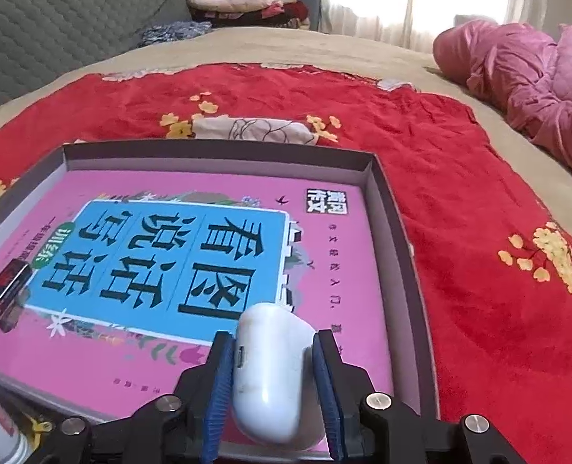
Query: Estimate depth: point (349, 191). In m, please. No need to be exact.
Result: 0.26 metres
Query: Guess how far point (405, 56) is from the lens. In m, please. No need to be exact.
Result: 1.13 metres
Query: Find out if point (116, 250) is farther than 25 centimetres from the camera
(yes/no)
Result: no
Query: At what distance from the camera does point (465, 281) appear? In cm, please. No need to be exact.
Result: 19 centimetres
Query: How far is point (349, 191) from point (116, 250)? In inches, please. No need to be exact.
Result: 7 inches
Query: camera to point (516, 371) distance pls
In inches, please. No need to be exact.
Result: 6 inches
